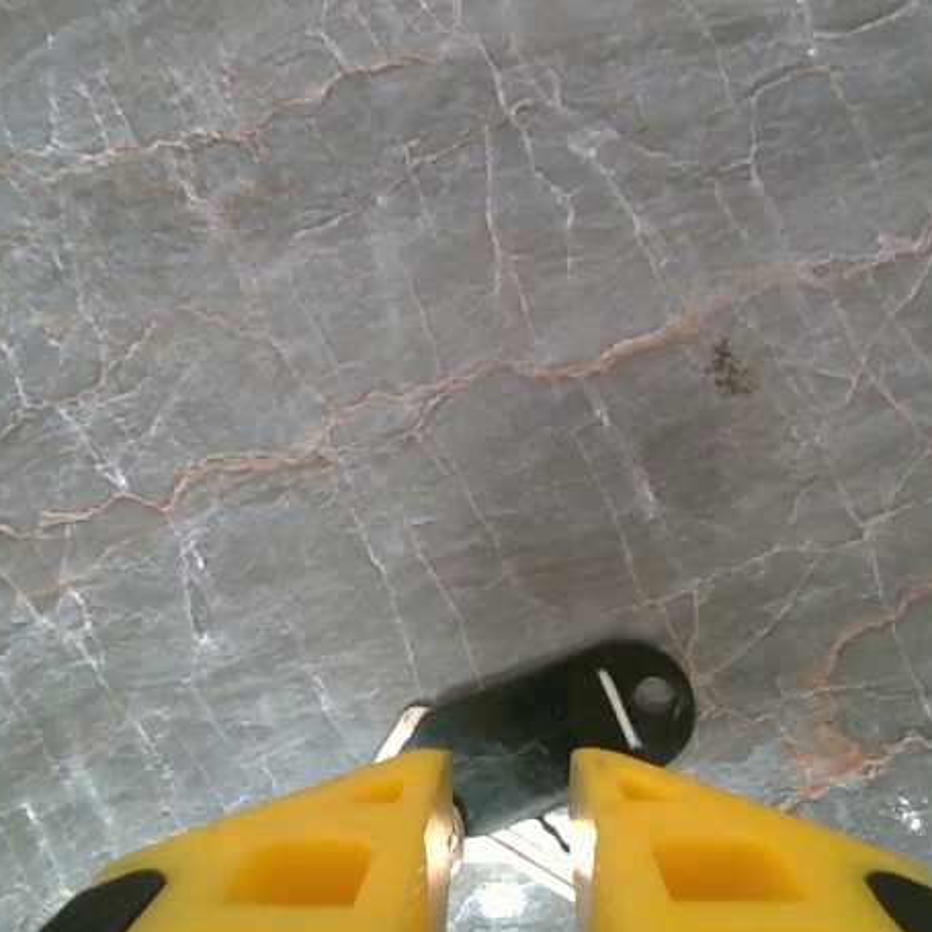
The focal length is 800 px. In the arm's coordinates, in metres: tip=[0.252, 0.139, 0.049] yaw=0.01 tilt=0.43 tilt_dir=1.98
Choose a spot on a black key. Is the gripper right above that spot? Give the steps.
Black key: pixel (554, 717)
Spot straight below the gripper: (550, 695)
Offset right in the image ≈ 0.001 m
Offset up in the image ≈ -0.003 m
Image right, in the arm's axes = (cos(yaw), sin(yaw)) = (cos(0.01), sin(0.01)) = (1.000, 0.010)
Image up, in the arm's axes = (-sin(yaw), cos(yaw)) = (-0.010, 1.000)
Move = offset right · image right + offset up · image up = 0.001 · (1.000, 0.010) + (-0.003) · (-0.010, 1.000) = (0.001, -0.003) m
New position = tip + move = (0.252, 0.139) + (0.001, -0.003) = (0.253, 0.136) m
Length of the move = √(0.001² + (-0.003)²) = 0.003 m
Lined up (within 0.02 m)? 0.003 < 0.02, so yes
